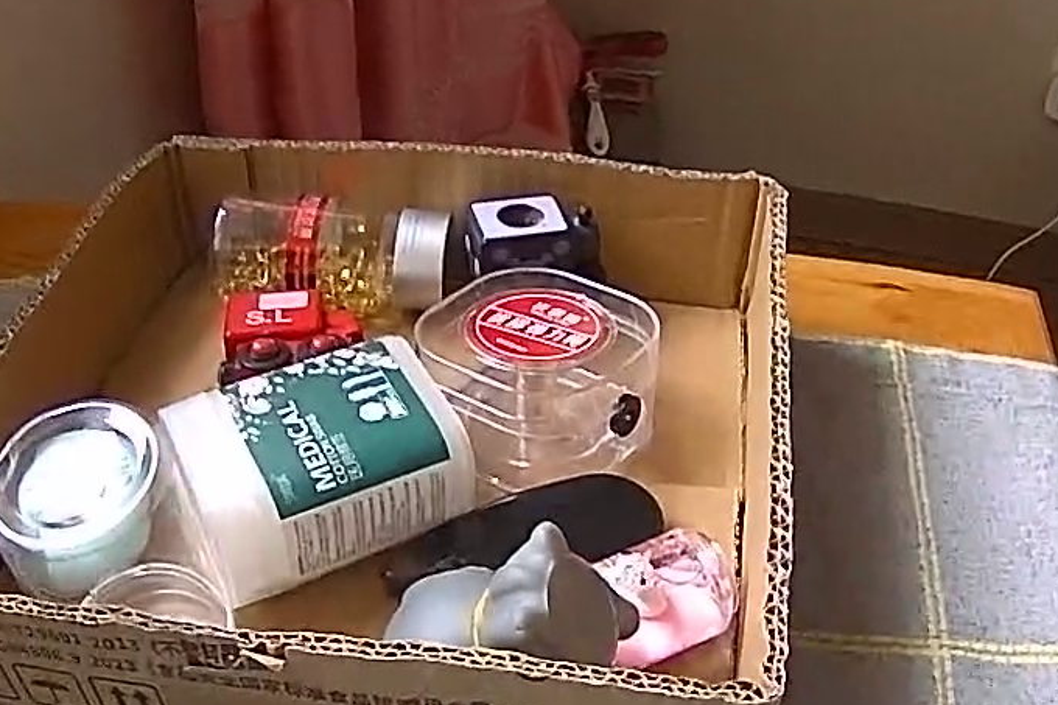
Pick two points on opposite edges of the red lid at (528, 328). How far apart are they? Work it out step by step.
True size ~ 4.7 cm
Endpoints: (464, 328), (609, 328)
Apparent size = 609 - 464 = 145 px
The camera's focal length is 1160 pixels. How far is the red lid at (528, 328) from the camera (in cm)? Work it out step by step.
Distance from the camera = focal length * true size / apparent size = 1160 * 4.7 / 145 = 37.6 cm
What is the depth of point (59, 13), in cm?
62.0
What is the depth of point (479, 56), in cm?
103.6
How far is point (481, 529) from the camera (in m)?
0.351
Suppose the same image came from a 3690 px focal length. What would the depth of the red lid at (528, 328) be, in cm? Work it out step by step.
Distance from the camera = focal length * true size / apparent size = 3690 * 4.7 / 145 = 119.6 cm
